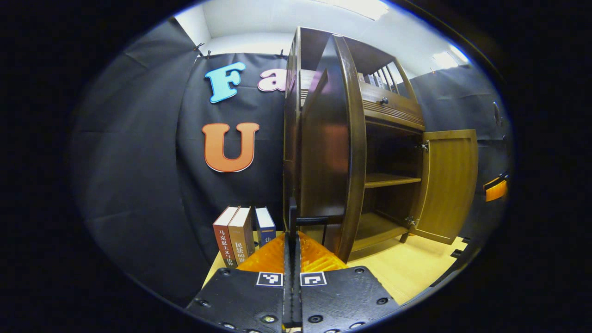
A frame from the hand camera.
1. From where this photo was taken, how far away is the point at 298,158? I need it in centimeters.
It's 36 cm away.
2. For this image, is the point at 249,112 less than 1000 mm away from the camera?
yes
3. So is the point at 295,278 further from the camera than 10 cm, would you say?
no
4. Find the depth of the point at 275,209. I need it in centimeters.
I'd say 80 cm.
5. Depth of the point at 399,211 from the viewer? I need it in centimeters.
56 cm from the camera.
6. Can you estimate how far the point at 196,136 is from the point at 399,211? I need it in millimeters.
Approximately 1107 mm.
